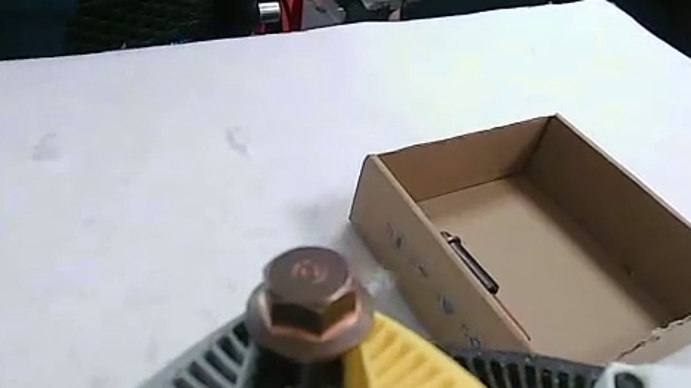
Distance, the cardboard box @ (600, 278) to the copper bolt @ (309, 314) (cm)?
40.8 centimetres or so.

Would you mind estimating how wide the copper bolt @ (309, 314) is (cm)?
1.9 centimetres, roughly.

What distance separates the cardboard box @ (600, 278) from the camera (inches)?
Roughly 18.4 inches from the viewpoint.

